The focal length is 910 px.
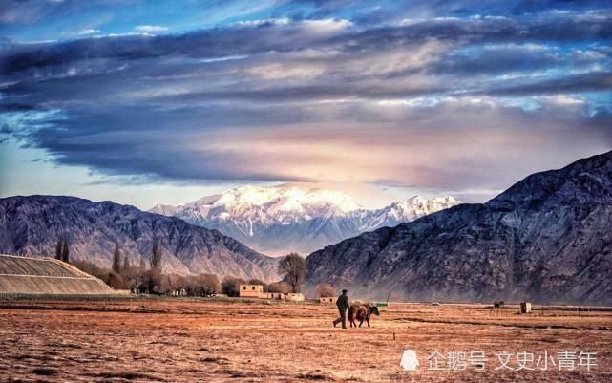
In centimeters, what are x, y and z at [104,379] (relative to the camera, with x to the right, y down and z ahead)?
(-474, 443, 2145)

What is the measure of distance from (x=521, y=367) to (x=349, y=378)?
5.97m

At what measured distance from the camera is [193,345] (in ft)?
108

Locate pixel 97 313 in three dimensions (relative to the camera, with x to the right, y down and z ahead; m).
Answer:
(-14.79, 8.68, 64.75)

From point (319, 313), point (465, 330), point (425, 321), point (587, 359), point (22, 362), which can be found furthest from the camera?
point (319, 313)

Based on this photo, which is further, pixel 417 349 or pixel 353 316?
pixel 353 316

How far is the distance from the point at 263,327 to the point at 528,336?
45.7 feet

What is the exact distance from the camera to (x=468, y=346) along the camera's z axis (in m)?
35.3

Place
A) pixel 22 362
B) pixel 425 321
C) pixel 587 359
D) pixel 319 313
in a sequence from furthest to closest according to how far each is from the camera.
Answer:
1. pixel 319 313
2. pixel 425 321
3. pixel 587 359
4. pixel 22 362

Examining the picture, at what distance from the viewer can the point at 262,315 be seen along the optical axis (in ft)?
228

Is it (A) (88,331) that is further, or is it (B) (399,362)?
(A) (88,331)

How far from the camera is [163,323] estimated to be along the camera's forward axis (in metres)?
50.5

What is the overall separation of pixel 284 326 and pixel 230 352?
2053 centimetres

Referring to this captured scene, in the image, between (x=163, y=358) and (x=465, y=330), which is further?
(x=465, y=330)

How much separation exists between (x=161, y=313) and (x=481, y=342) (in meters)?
35.4

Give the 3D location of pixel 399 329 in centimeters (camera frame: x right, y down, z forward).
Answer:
(495, 732, 4819)

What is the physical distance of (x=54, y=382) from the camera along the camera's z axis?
813 inches

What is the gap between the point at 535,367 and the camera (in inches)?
1045

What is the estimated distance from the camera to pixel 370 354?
30.3 m

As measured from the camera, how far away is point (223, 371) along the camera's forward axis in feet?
79.6

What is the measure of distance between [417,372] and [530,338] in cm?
1854

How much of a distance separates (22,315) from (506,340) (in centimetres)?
3267

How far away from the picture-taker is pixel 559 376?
23891mm
